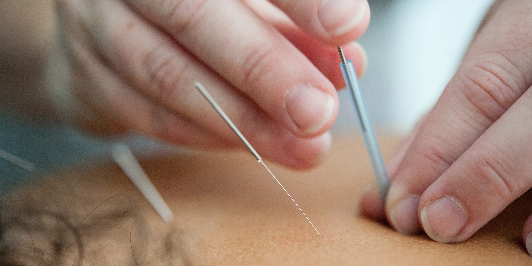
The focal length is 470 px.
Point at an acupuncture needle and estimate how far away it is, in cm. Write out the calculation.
Position in the image: (365, 125)
Edge pixels: (340, 45), (384, 201)
Span in the image = sqrt((384 - 340)**2 + (201 - 45)**2) = 162 px
Real span ~ 4.7 cm
Depth = focal length * real span / span in the image = 470 * 4.7 / 162 = 13.6 cm
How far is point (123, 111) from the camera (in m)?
0.19
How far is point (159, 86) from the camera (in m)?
0.17
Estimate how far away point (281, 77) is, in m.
0.15
